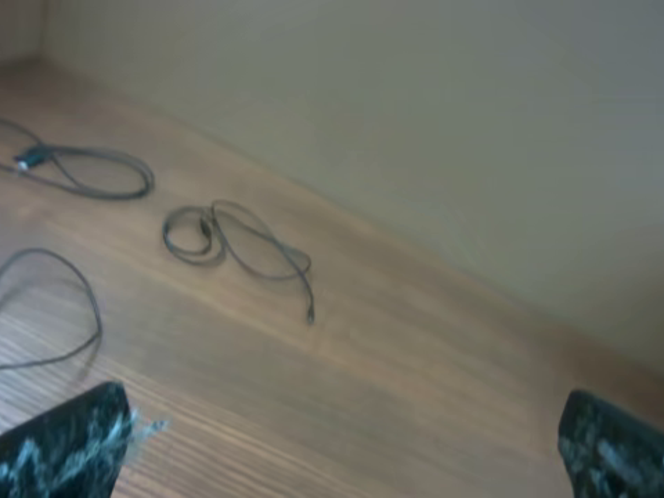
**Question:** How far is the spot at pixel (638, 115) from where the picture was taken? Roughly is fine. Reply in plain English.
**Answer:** 0.71 meters from the camera.

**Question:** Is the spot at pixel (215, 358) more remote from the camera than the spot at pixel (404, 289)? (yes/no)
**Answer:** No.

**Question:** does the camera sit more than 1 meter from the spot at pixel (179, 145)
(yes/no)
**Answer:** No.

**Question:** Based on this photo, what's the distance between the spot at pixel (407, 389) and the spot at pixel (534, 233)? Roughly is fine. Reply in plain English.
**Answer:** Approximately 0.45 meters.

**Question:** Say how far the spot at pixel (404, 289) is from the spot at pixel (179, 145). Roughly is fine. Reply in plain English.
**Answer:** Around 0.46 meters.

